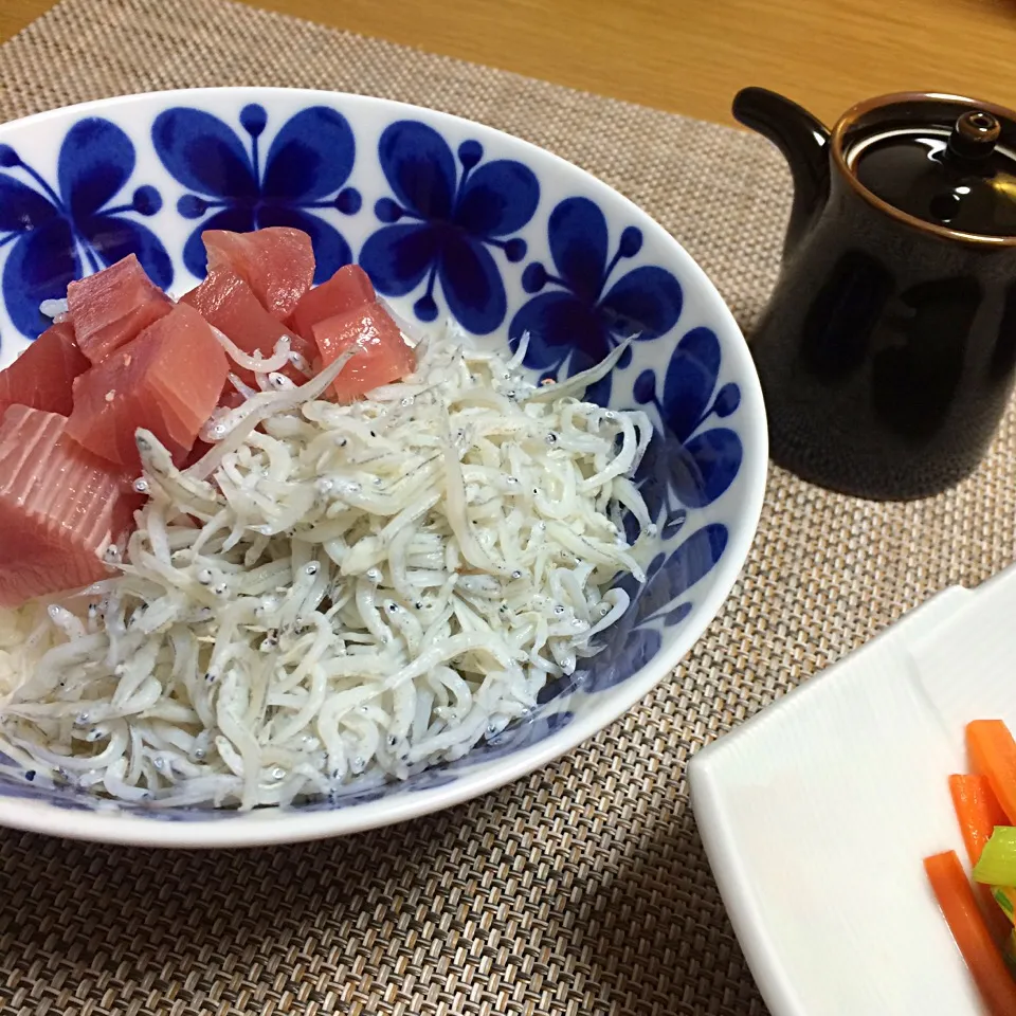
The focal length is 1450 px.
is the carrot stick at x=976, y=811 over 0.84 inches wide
no
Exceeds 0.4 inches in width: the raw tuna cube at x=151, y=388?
yes
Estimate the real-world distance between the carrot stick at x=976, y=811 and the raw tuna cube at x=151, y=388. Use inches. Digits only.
7.2
